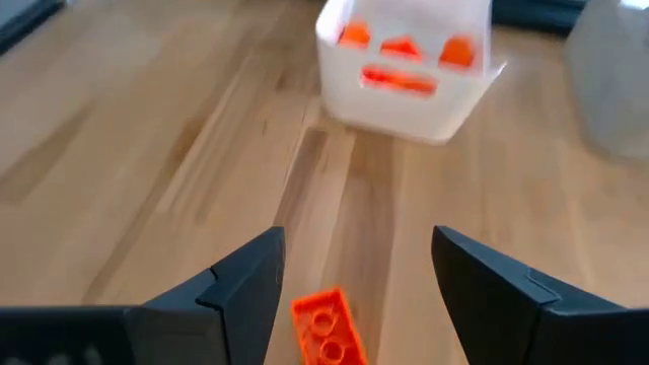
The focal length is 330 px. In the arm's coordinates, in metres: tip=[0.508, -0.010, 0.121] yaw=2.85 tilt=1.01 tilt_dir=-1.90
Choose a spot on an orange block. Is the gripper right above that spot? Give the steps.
Orange block: at (327, 330)
Spot straight below the gripper: (338, 315)
Error right in the image ≈ -0.006 m
Error up in the image ≈ -0.007 m
Image right, in the arm's axes = (cos(yaw), sin(yaw)) = (cos(2.85), sin(2.85)) = (-0.958, 0.287)
Image up, in the arm's axes = (-sin(yaw), cos(yaw)) = (-0.287, -0.958)
Move = error right × image right + error up × image up = -0.006 × (-0.958, 0.287) + (-0.007) × (-0.287, -0.958) = (0.008, 0.005) m
New position = tip + move = (0.508, -0.010) + (0.008, 0.005) = (0.516, -0.005) m
Distance to move = √(0.008² + 0.005²) = 0.009 m
Lined up (within 0.02 m)? 0.009 < 0.02, so yes
